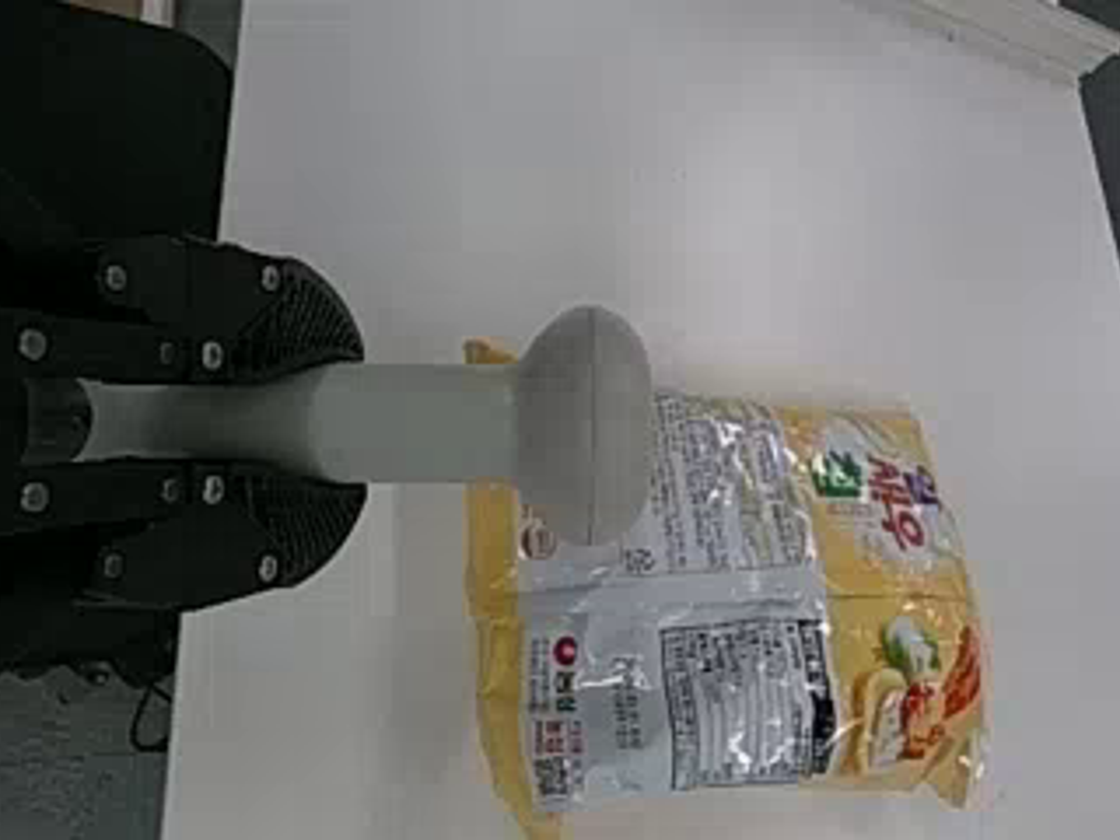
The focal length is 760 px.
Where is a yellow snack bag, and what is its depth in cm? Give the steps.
Position in the image: (743, 649)
Opposite edges: (706, 400), (739, 787)
Span in the image = √((739 - 706)² + (787 - 400)²) = 388 px
Real span ≈ 14.2 cm
Distance from the camera = focal length · real span / span in the image = 760 · 14.2 / 388 = 27.8 cm
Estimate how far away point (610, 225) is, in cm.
37.9
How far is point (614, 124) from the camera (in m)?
0.398
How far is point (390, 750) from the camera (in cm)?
27.6
